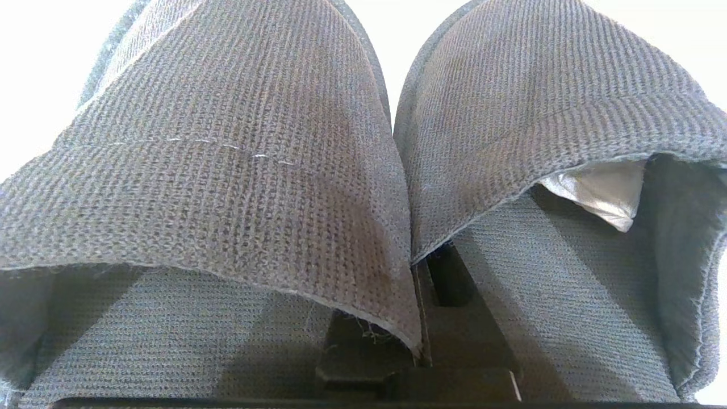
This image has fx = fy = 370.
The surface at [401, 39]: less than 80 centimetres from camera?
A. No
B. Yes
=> B. Yes
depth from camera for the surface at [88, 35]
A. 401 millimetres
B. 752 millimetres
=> A. 401 millimetres
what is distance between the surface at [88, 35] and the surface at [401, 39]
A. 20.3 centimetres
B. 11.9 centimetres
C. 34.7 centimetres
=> C. 34.7 centimetres
